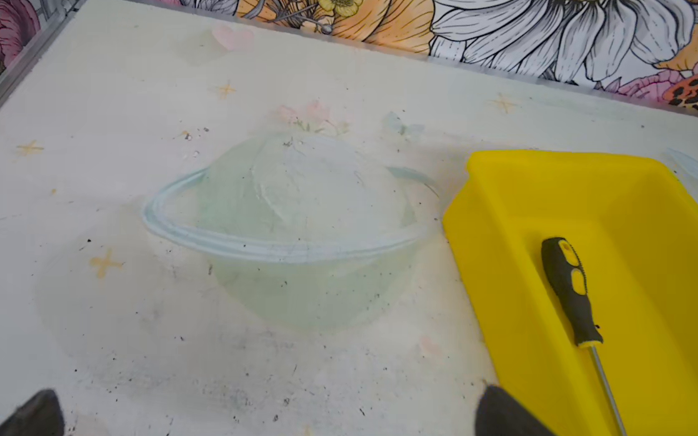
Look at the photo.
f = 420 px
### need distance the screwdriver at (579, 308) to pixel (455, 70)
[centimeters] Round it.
~31 centimeters

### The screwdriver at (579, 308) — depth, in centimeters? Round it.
~37 centimeters

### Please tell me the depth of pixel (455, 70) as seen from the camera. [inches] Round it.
~22 inches

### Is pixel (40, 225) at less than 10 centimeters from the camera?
no

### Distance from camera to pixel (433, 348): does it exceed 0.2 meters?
yes

